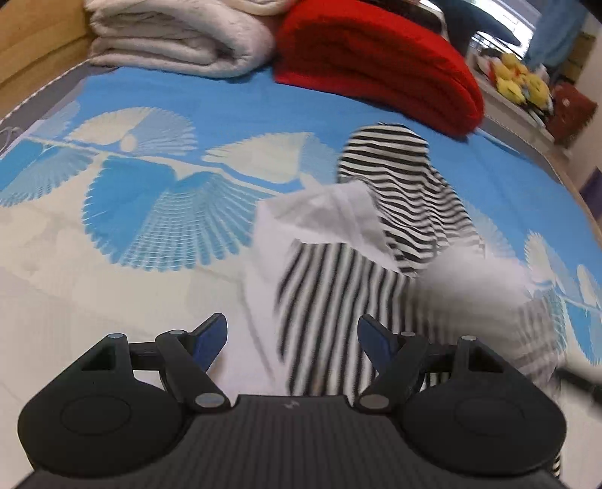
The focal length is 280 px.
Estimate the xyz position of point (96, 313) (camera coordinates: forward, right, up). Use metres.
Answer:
(0.217, -0.191, -0.060)

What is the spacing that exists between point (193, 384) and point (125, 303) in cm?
21.4

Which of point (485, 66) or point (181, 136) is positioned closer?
point (181, 136)

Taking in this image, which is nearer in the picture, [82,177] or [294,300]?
[294,300]

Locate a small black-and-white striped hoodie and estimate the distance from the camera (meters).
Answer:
[339, 286], 0.282 meters

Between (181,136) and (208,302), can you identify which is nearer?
(208,302)

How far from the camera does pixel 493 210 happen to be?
1.557 ft

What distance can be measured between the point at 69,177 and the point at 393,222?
46.0 cm

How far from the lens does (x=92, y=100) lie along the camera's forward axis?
0.42m

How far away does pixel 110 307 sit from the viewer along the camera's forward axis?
224 millimetres

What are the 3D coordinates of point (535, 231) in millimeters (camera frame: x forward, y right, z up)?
(483, 573, 48)

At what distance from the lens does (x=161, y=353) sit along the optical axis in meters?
0.08

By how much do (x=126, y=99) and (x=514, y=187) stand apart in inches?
38.06

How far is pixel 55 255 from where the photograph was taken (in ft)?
0.77

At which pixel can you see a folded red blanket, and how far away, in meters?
(376, 64), 0.518 meters

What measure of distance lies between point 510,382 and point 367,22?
641mm

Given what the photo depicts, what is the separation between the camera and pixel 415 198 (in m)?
0.39

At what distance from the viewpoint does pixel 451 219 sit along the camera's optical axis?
1.291 feet

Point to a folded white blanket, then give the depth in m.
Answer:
(181,38), 0.489 m

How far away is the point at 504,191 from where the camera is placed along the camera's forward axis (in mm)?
543
